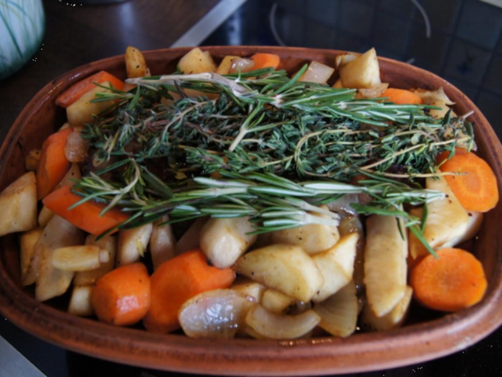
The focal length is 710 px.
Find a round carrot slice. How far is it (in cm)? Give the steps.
Location: (449, 280)
Endpoints: (410, 283), (485, 278)
Size in the image = √((485 - 410)² + (283 - 278)²) = 75 px
Actual size ≈ 3.7 cm
Distance from the camera = focal length · actual size / size in the image = 710 · 3.7 / 75 = 35.0 cm
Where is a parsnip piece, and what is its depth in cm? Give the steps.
Location: (385, 263)
Endpoints: (383, 315), (385, 215)
Size in the image = √((385 - 383)² + (315 - 215)²) = 100 px
Actual size ≈ 4.9 cm
Distance from the camera = focal length · actual size / size in the image = 710 · 4.9 / 100 = 34.8 cm
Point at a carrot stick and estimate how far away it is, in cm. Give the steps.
Location: (181, 287)
Endpoints: (143, 323), (207, 264)
Size in the image = √((207 - 143)² + (323 - 264)²) = 87 px
Actual size ≈ 4.3 cm
Distance from the camera = focal length · actual size / size in the image = 710 · 4.3 / 87 = 35.1 cm
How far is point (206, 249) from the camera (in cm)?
35.3
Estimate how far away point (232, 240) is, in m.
0.353
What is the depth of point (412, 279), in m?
0.360
